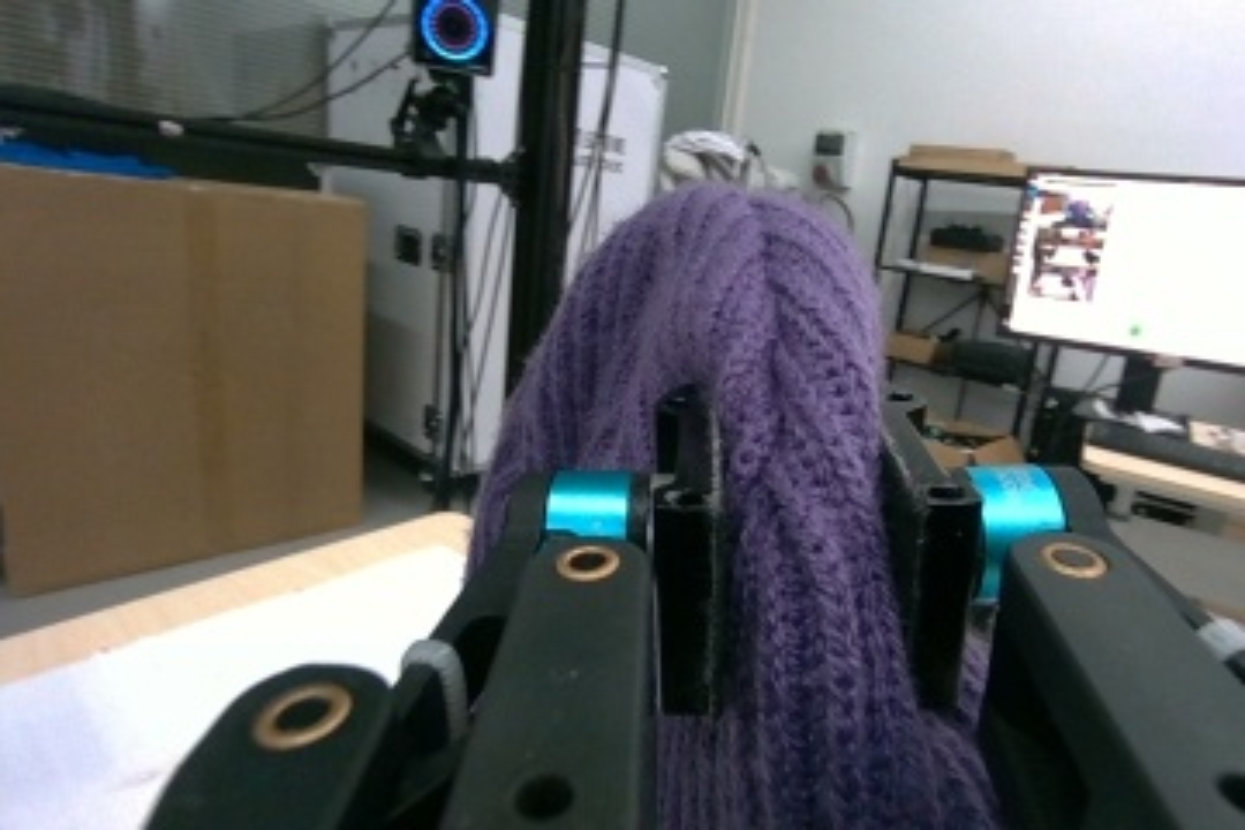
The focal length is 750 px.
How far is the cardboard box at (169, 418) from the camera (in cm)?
170.7
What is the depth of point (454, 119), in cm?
126.2
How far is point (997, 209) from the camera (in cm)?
317.3
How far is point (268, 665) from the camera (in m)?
0.517
